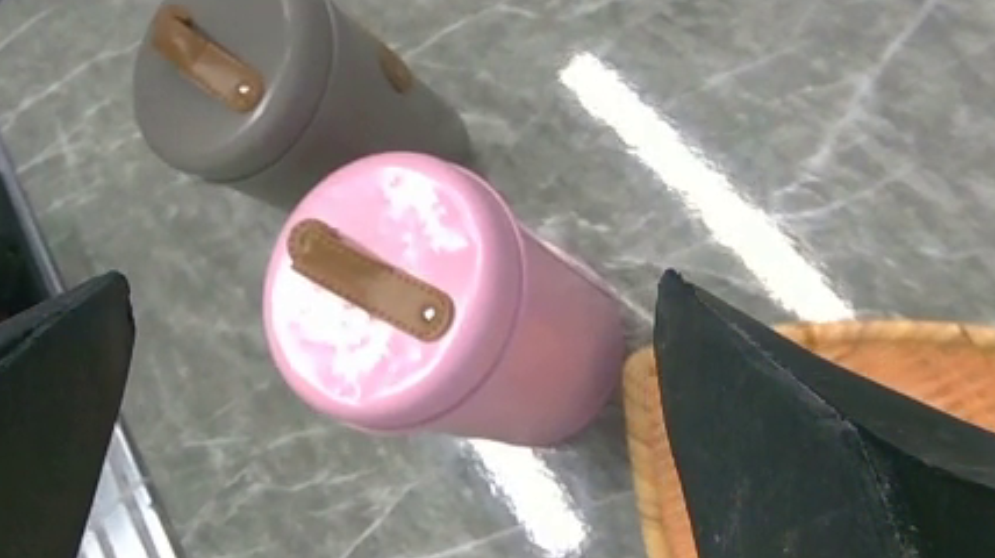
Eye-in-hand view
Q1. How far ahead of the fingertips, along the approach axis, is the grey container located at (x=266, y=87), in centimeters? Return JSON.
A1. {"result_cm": 20.2}

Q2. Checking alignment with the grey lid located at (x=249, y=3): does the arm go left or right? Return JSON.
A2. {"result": "left"}

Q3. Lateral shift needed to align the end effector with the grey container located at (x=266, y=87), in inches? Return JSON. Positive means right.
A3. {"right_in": -2.4}

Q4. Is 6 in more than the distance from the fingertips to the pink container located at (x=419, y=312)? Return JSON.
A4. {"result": false}

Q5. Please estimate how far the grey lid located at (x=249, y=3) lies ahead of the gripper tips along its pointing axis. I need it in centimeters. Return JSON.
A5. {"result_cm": 24.1}

